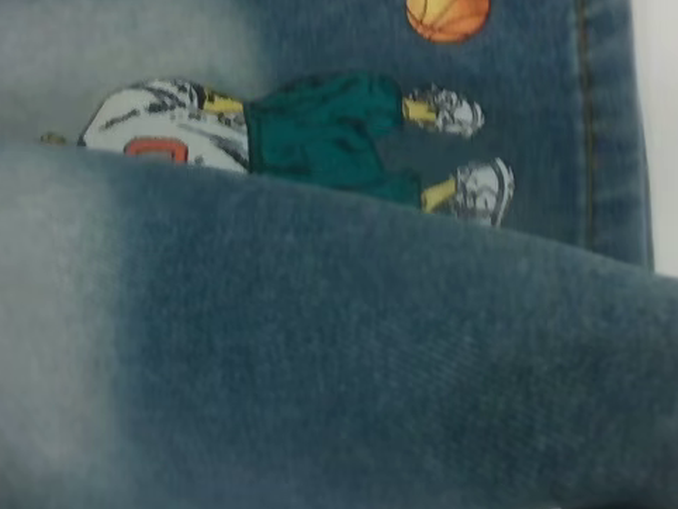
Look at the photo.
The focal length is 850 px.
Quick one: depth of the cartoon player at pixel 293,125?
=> Approximately 30.2 cm.
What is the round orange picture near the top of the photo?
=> It is a printed picture of a basketball.
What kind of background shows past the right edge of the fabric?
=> A plain white background
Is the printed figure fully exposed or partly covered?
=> It is partly covered by a fold of the blue fabric.
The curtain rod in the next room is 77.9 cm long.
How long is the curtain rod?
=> The curtain rod is 77.9 cm long.
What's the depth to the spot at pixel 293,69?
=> Approximately 30.8 cm.
